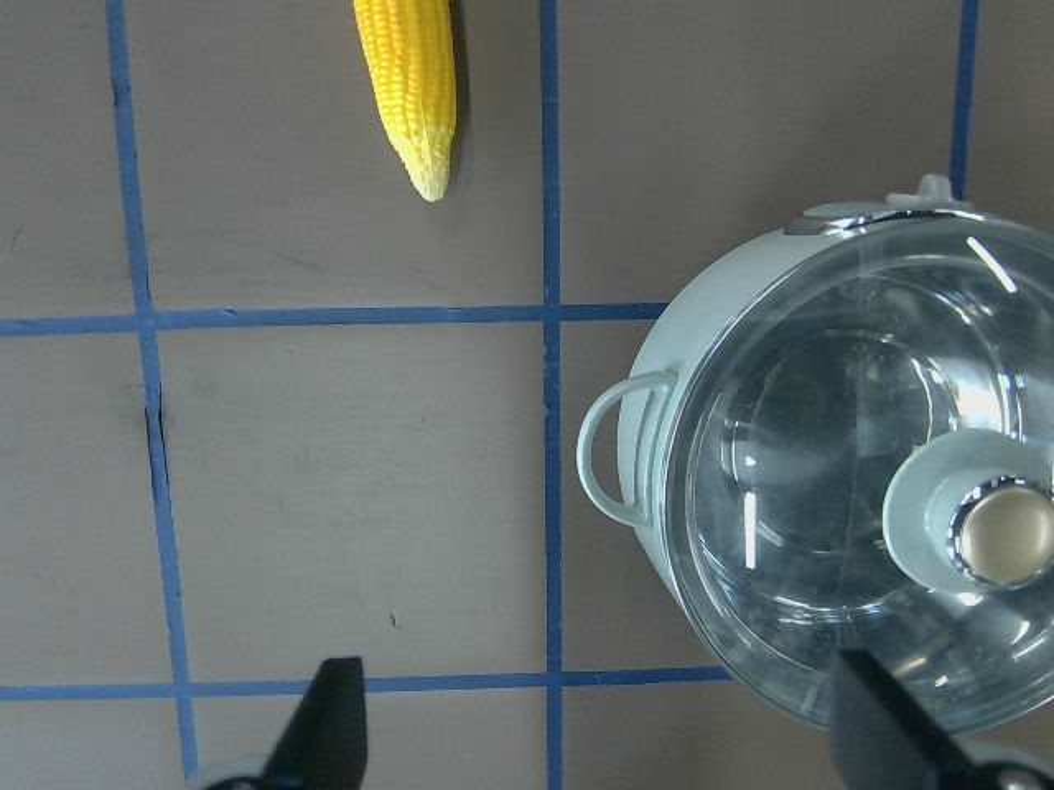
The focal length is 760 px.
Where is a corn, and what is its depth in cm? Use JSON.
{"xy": [407, 41], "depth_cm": 38.7}
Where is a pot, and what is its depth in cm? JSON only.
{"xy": [835, 404], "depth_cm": 42.4}
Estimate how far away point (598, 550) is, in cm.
48.1
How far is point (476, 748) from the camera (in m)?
0.501
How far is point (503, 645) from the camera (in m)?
0.490
